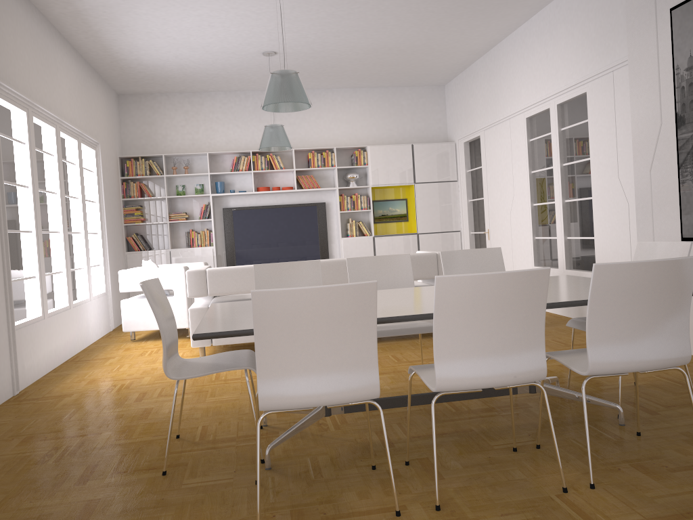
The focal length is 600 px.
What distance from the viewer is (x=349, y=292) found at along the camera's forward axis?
2.23m

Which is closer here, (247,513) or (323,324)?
(323,324)

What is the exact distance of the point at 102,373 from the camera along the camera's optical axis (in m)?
5.33

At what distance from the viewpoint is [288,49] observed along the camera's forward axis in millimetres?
7704

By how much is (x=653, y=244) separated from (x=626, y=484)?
1.75 m

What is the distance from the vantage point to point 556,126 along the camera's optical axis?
264 inches

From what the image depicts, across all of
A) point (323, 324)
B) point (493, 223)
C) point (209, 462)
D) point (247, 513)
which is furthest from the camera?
point (493, 223)

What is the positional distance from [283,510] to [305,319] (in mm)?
837

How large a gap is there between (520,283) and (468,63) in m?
7.30

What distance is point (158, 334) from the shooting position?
7.42m

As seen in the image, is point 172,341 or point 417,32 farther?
point 417,32

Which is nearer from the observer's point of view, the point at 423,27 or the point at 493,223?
the point at 423,27

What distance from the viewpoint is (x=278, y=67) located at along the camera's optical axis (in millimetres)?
8511

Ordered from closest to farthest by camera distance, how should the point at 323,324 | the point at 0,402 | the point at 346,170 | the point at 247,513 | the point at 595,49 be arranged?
the point at 323,324, the point at 247,513, the point at 0,402, the point at 595,49, the point at 346,170

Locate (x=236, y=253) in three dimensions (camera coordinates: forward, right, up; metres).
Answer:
(9.63, -1.76, -0.10)

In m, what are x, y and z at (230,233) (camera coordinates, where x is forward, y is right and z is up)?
(9.60, -1.86, 0.23)

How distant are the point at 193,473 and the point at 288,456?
1.54 ft

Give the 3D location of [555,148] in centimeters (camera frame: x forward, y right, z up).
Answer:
(675, 236, 111)

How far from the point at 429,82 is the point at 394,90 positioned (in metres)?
0.60

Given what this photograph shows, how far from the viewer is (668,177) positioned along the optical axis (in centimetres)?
473

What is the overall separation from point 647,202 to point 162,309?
13.1ft

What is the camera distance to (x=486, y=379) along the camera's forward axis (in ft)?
7.83

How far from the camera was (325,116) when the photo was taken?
9.98m
